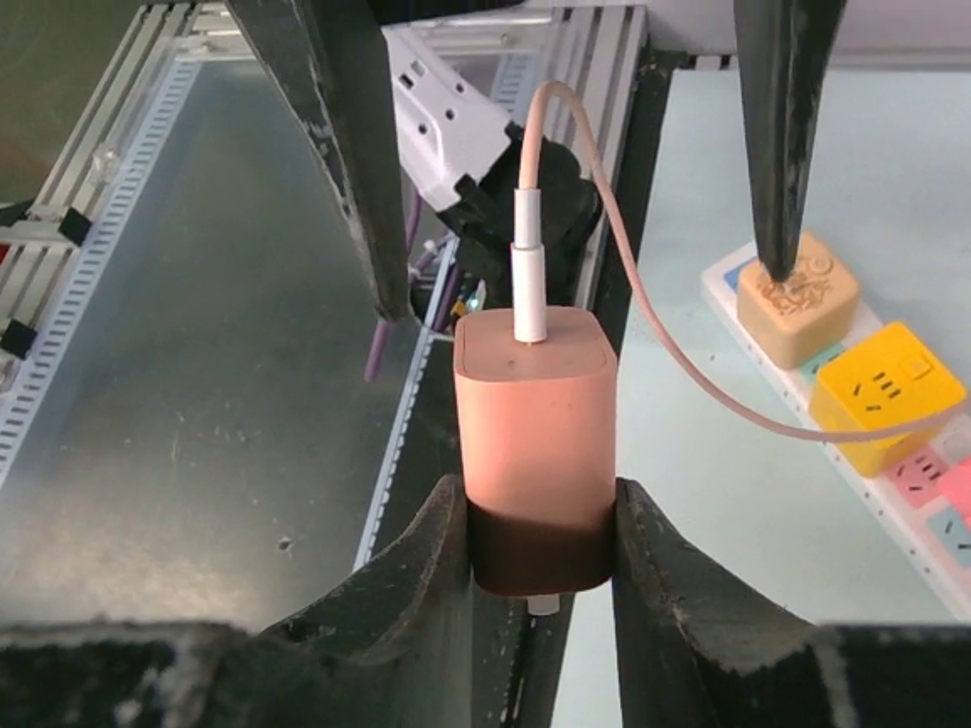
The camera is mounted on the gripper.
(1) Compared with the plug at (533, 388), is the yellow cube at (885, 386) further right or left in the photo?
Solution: Right
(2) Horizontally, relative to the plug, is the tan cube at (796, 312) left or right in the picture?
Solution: Right
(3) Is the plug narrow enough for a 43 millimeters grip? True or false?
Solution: True
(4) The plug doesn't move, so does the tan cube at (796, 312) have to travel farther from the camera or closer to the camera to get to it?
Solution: Closer
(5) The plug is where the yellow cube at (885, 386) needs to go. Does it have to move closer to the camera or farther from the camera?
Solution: Closer
